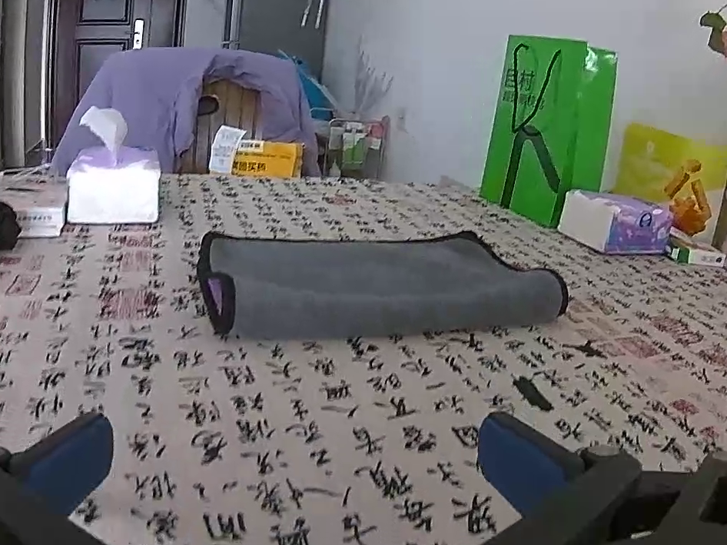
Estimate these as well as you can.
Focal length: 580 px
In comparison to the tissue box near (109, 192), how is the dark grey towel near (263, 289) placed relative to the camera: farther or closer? closer
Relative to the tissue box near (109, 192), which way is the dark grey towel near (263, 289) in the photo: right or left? right
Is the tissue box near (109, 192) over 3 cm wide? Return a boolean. true
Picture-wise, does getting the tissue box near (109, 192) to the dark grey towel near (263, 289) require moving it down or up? down
